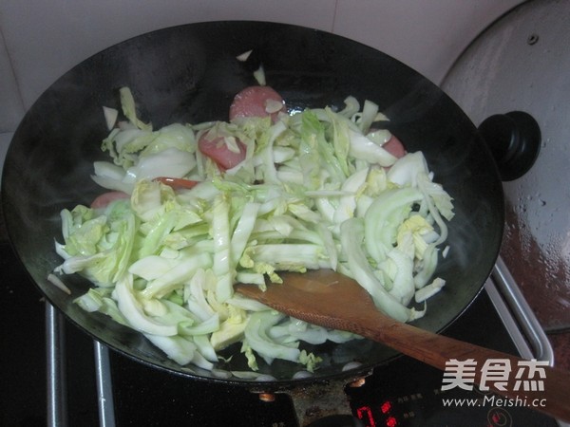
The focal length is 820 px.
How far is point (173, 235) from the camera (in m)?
0.55
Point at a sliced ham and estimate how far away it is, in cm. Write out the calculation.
Pixel: (257, 103)
Opposite edges: (230, 105), (283, 102)
Apparent size = sqrt((283 - 230)^2 + (105 - 102)^2) = 53 px
Actual size ≈ 4.2 cm
Depth = focal length * actual size / apparent size = 820 * 4.2 / 53 = 65.0 cm
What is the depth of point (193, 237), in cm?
56.3
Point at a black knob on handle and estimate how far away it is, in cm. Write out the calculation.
Pixel: (512, 142)
Opposite edges: (505, 113), (520, 176)
Apparent size = sqrt((520 - 505)^2 + (176 - 113)^2) = 65 px
Actual size ≈ 4.8 cm
Depth = focal length * actual size / apparent size = 820 * 4.8 / 65 = 60.6 cm
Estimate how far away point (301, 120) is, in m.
0.63
